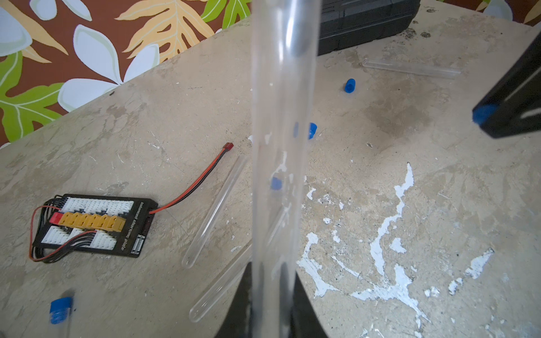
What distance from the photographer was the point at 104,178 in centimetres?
29.7

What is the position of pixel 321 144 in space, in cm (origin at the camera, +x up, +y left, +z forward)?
(3.1, -7.8, 28.5)

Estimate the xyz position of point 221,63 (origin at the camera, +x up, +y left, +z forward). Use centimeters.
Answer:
(21.1, 10.5, 41.4)

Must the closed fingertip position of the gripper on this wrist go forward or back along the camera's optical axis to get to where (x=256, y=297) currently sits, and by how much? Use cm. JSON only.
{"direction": "back", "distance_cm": 2.5}

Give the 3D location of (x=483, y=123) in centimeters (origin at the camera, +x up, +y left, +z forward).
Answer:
(2.9, -15.3, 13.5)

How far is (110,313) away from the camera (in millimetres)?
208

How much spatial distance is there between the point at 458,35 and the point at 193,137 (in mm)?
537

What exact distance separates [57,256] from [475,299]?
453 mm

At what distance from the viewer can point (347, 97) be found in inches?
12.82

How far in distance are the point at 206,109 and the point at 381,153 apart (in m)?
0.296

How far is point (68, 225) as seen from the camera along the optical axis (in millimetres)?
240

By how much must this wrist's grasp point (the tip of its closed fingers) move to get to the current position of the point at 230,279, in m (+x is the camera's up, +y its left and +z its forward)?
(-0.068, 0.043, 0.117)

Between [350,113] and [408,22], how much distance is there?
24.3 centimetres

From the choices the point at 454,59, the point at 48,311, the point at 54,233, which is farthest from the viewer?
the point at 454,59

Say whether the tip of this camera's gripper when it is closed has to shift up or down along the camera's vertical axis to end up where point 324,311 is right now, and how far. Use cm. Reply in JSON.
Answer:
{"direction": "down", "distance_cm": 8.6}

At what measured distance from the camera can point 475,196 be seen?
0.227 meters

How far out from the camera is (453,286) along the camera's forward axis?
18.9 cm

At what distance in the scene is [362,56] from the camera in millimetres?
373

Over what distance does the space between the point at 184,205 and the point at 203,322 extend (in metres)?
0.129

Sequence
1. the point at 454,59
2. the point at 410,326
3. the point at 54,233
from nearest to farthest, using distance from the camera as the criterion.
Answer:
the point at 410,326, the point at 54,233, the point at 454,59

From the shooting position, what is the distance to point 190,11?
1.428ft

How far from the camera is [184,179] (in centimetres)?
28.1

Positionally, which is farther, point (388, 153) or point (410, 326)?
point (388, 153)

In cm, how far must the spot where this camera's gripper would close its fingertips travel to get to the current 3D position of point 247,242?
14.1

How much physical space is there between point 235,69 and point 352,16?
235 millimetres

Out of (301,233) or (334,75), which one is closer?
(301,233)

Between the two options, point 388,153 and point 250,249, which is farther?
point 388,153
